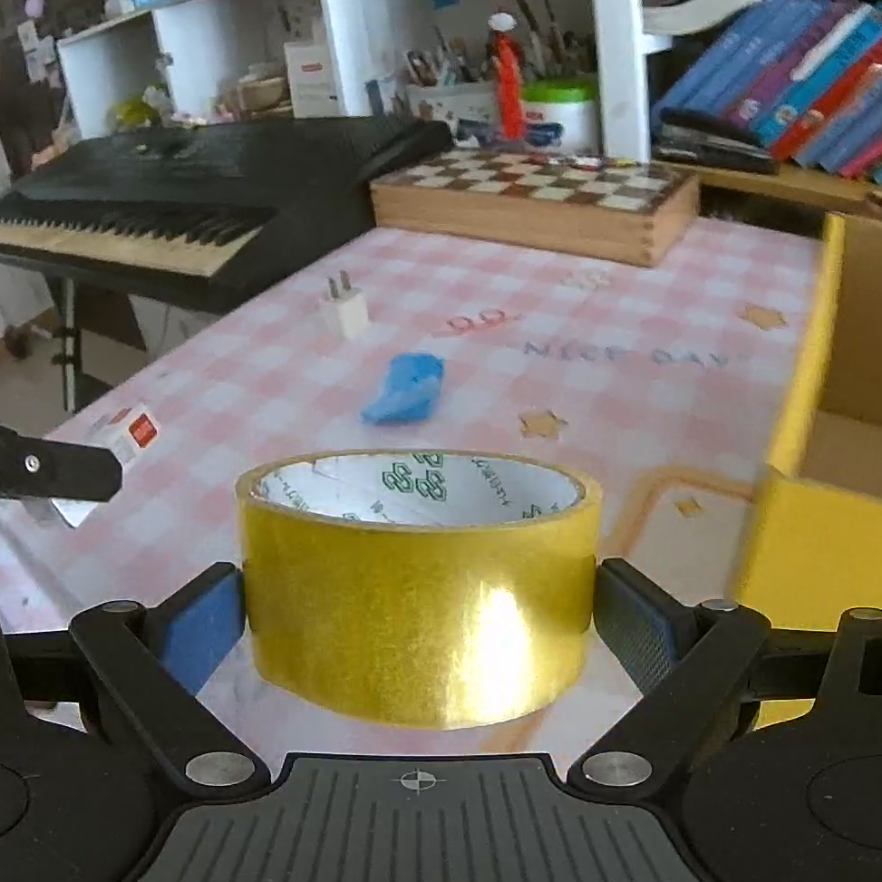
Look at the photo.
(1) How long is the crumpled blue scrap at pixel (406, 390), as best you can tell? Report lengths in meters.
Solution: close to 0.050 m
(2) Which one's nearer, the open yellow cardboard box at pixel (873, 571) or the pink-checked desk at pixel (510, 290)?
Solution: Should be the open yellow cardboard box.
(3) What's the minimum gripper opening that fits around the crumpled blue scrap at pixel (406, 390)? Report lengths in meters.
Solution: Maybe 0.035 m.
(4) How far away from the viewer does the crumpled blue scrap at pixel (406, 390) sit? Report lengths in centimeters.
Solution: About 38.3 cm.
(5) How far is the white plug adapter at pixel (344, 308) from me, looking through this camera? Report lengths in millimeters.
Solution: Somewhere near 471 mm.
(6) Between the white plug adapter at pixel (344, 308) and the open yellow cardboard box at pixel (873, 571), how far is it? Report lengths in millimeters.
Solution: They're about 387 mm apart.
